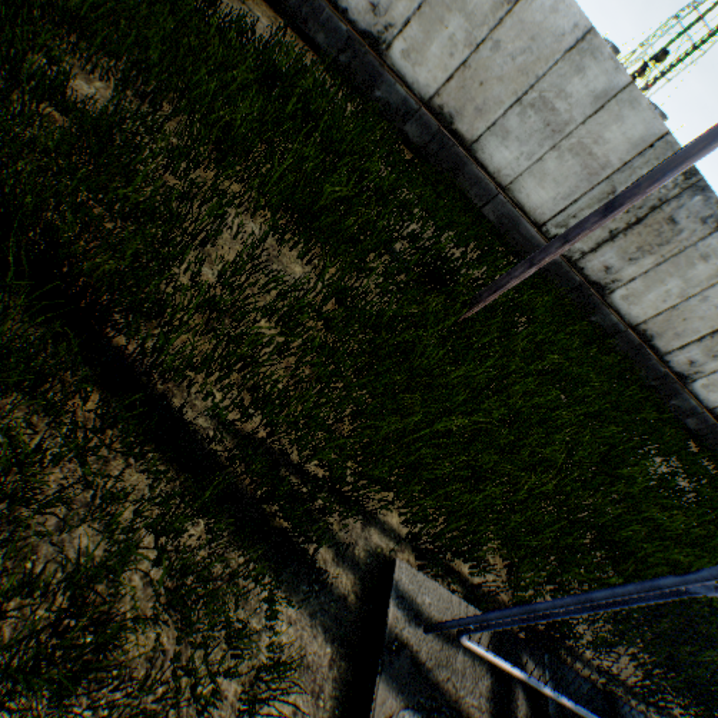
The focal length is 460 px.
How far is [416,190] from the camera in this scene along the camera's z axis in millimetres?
7780

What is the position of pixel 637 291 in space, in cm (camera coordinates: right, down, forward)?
(655, -161, 1033)

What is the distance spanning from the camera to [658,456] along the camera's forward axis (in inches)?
402

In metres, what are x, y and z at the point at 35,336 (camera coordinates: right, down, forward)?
(-1.98, -0.15, 2.92)

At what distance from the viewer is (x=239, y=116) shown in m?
5.24

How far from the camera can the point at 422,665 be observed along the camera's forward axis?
11.9 ft

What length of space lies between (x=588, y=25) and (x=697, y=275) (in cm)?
585

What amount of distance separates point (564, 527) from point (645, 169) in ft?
23.8

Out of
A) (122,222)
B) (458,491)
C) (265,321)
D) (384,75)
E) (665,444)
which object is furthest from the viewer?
(665,444)

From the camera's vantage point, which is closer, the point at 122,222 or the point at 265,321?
the point at 122,222

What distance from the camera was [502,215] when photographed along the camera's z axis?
9844 mm

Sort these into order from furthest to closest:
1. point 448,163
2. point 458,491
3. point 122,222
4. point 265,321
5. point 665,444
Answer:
point 665,444, point 448,163, point 458,491, point 265,321, point 122,222

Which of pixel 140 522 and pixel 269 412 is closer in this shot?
pixel 140 522

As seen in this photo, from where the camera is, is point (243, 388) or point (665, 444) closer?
point (243, 388)

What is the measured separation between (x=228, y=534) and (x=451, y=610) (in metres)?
2.08

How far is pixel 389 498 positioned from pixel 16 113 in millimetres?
4580

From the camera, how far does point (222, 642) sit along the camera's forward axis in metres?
3.02

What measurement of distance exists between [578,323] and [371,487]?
324 inches

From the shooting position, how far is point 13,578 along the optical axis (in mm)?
2153

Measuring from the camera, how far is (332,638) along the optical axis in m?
3.48

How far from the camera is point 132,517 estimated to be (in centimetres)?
302

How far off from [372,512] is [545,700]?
7.51 feet

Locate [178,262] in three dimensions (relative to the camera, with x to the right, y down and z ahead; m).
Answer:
(-1.58, -0.86, 4.05)
